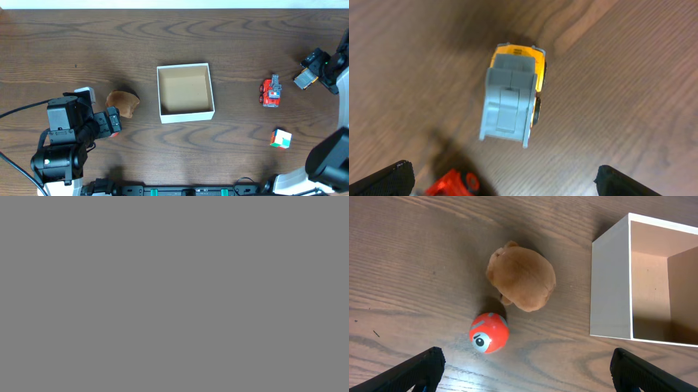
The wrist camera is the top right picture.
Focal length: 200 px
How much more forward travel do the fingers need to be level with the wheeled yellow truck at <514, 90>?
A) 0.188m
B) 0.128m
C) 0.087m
C)
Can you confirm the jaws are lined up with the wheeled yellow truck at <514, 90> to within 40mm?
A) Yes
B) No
A)
